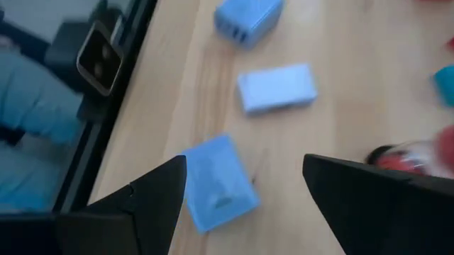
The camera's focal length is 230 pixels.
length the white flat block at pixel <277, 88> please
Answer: Approximately 0.066m
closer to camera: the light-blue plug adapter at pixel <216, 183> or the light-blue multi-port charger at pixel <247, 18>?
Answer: The light-blue plug adapter
